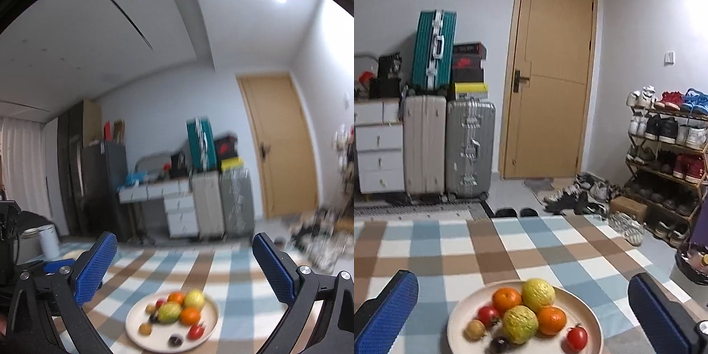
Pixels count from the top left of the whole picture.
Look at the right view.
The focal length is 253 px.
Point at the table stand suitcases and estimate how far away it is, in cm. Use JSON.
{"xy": [470, 151], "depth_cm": 175.3}
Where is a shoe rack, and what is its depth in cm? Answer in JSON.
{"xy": [668, 160], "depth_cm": 154.6}
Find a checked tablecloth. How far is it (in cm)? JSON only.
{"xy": [454, 254], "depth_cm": 48.0}
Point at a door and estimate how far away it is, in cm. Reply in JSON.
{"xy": [549, 78], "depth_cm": 229.3}
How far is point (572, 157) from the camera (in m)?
2.743
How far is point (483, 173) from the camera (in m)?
1.861
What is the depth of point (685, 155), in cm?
137.3
